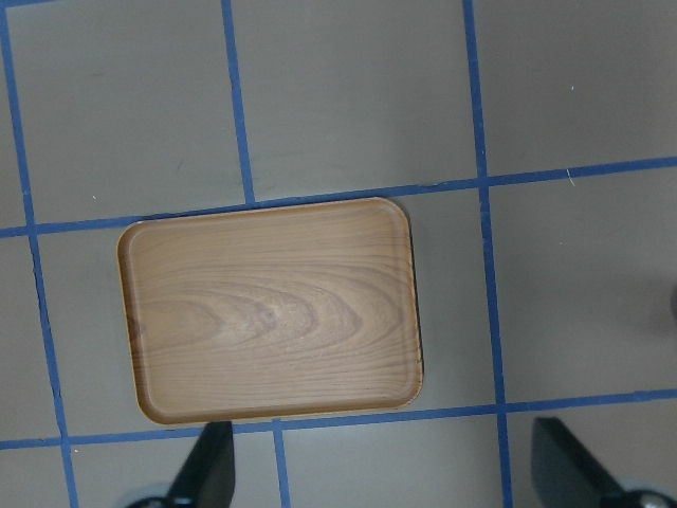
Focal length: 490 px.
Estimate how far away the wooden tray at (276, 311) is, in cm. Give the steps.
Physical size ≈ 31.1 cm
Edge pixels: (128, 329), (415, 299)
Size in pixels = √((415 − 128)² + (329 − 299)²) = 289 px
Depth = focal length × physical size ÷ size in pixels = 490 × 31.1 ÷ 289 = 52.7 cm
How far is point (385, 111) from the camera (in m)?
0.505
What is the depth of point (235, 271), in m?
0.525
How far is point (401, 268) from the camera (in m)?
0.514
